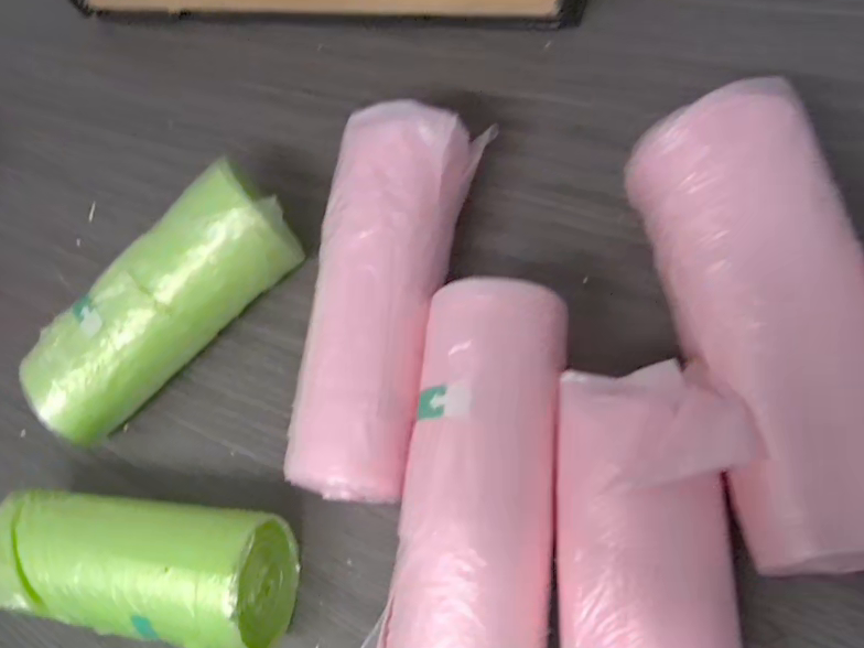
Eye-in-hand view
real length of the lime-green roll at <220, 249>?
It's 0.137 m long.
